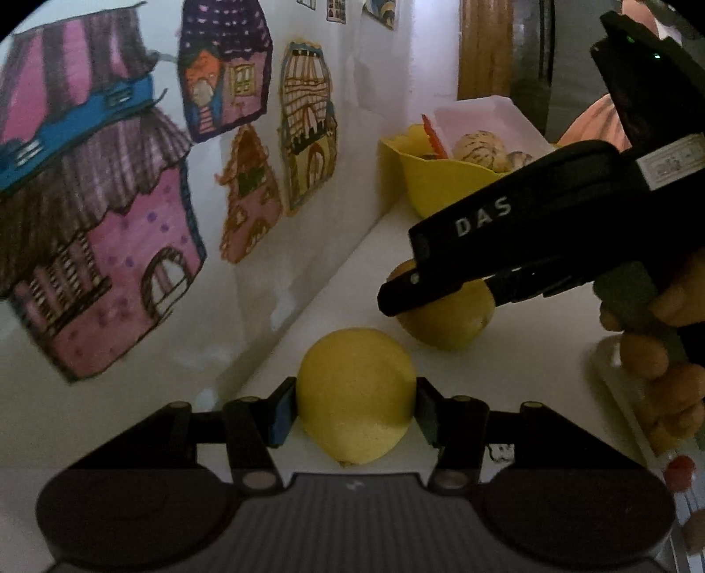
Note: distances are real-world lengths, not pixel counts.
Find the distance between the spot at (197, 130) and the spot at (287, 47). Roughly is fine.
About 3 inches

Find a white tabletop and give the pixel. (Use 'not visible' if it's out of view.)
(528, 366)

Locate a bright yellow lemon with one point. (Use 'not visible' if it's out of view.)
(354, 392)

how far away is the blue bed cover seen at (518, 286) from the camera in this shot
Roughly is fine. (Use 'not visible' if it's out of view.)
not visible

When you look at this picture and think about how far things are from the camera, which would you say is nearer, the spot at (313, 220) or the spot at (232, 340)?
The spot at (232, 340)

